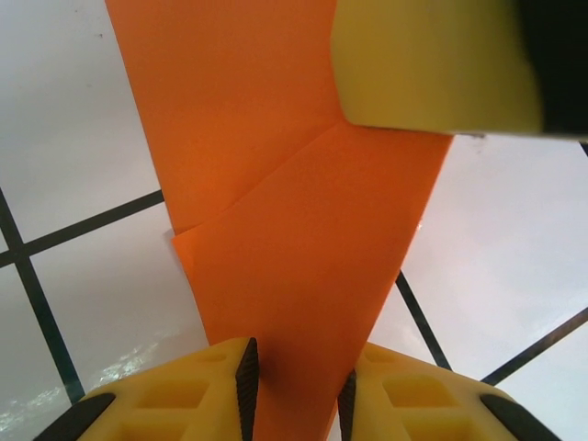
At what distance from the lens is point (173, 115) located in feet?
0.380

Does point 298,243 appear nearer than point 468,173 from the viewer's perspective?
Yes

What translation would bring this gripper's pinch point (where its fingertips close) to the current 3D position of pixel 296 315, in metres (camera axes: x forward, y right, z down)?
(0.000, 0.000, -0.010)

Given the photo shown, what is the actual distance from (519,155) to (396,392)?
4.47 inches

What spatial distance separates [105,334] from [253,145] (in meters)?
0.071

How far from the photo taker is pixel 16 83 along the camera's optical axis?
110 mm

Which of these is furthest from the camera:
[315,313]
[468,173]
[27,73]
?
[468,173]

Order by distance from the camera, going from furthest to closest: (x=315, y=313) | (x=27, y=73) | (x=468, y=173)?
(x=468, y=173) → (x=27, y=73) → (x=315, y=313)

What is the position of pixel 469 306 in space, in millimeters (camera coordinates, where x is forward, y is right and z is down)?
(124, 61, 29)

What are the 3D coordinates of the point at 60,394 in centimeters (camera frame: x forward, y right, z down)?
(9.7, -6.3, 4.6)

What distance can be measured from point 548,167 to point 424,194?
92 millimetres

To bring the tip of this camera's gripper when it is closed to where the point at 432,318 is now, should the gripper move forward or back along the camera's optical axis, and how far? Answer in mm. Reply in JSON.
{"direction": "forward", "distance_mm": 27}

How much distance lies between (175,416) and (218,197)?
0.221 ft

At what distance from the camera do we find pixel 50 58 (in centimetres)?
11.4

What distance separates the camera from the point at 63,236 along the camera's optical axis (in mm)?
105

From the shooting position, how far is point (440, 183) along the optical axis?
0.131 m

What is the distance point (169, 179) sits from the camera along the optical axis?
11.3 cm

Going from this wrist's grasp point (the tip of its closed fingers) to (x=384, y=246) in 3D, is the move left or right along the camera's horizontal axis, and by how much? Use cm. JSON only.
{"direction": "right", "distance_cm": 2.0}

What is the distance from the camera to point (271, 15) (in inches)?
4.71

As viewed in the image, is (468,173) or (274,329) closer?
(274,329)

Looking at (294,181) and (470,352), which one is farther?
(470,352)

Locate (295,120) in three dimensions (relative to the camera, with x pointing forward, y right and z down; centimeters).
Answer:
(11.6, 0.1, -3.3)

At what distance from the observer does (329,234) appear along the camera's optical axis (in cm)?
9.2

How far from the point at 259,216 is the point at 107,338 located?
55 millimetres

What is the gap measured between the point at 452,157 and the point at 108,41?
126 mm

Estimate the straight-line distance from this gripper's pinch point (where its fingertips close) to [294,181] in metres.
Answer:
0.046

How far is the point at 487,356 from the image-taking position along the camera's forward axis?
0.122 m
